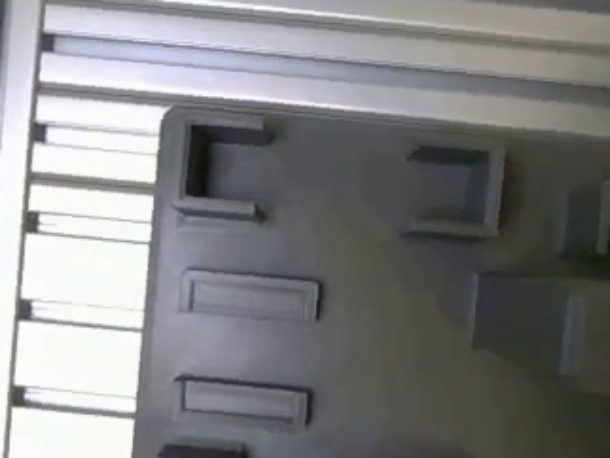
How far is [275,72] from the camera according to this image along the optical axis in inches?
13.38

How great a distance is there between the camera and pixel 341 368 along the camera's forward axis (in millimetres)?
321

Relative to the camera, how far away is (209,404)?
313mm

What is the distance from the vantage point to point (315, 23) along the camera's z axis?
0.341m

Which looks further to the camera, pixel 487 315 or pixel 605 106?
pixel 605 106

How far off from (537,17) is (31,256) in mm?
248

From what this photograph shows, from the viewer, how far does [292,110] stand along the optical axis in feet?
1.109

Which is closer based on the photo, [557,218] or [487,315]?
[487,315]

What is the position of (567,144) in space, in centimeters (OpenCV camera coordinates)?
(11.4, -3.6, 33.2)

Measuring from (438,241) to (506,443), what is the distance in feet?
0.309

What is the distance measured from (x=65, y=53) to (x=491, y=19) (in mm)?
190

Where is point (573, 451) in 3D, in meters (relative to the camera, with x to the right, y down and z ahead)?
(0.119, 0.098, 0.324)

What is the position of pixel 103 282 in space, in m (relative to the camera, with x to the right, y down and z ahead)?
(-0.091, 0.024, 0.332)

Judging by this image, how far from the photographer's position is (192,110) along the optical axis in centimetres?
29.3

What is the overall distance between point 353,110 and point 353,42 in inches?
1.19

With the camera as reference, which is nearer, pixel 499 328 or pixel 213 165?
pixel 499 328

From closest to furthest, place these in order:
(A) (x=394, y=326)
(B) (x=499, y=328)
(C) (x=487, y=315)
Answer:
(B) (x=499, y=328) → (C) (x=487, y=315) → (A) (x=394, y=326)

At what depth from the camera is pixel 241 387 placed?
1.028 feet

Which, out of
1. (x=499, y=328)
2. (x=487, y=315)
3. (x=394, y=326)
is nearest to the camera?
(x=499, y=328)

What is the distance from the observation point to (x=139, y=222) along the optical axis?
336mm

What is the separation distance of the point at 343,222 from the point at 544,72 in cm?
11.1

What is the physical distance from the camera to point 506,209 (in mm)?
328

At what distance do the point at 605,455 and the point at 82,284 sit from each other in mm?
245
